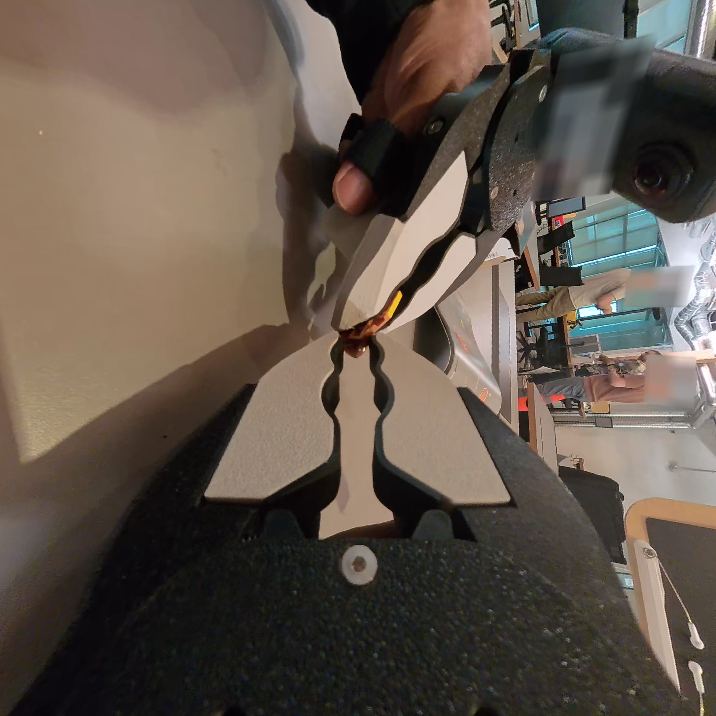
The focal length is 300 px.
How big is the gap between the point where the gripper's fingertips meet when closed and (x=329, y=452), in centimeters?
7.8

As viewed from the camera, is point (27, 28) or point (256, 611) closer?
point (256, 611)

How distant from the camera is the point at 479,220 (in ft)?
0.534

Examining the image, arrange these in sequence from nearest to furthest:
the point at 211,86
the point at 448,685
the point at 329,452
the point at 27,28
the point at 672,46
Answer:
1. the point at 448,685
2. the point at 329,452
3. the point at 27,28
4. the point at 211,86
5. the point at 672,46

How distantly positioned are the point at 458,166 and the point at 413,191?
0.089 feet

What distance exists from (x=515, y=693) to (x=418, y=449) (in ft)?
0.137

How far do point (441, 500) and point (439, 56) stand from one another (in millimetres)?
191

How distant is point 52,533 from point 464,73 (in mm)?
238

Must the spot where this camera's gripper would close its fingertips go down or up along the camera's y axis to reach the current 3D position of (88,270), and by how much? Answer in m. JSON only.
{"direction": "up", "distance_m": 0.019}

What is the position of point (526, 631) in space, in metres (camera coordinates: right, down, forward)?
(0.024, 0.039, 0.043)

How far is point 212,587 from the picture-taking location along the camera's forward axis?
47mm

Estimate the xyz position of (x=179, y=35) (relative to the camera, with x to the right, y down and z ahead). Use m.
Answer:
(-0.079, -0.144, 0.134)

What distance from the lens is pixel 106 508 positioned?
0.097 metres

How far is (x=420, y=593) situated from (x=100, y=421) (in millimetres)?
108

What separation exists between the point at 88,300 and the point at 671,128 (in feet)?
0.699

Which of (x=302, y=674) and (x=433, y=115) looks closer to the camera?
(x=302, y=674)

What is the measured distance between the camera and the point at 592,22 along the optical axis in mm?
3996

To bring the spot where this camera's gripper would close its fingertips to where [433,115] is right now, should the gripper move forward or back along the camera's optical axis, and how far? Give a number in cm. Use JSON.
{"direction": "back", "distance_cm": 2.2}

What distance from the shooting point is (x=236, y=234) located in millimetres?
146

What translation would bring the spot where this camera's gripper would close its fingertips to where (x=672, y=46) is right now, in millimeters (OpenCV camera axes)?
(4529, -4465, 4175)

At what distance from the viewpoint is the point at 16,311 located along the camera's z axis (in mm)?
86

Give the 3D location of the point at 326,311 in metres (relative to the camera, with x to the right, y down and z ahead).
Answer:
(-0.020, -0.029, 0.190)

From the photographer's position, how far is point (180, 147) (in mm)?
129

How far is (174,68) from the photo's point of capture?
0.130 metres

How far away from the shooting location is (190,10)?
13.9 centimetres

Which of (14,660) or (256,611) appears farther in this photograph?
(14,660)

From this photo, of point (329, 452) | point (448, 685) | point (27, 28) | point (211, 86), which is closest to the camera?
point (448, 685)
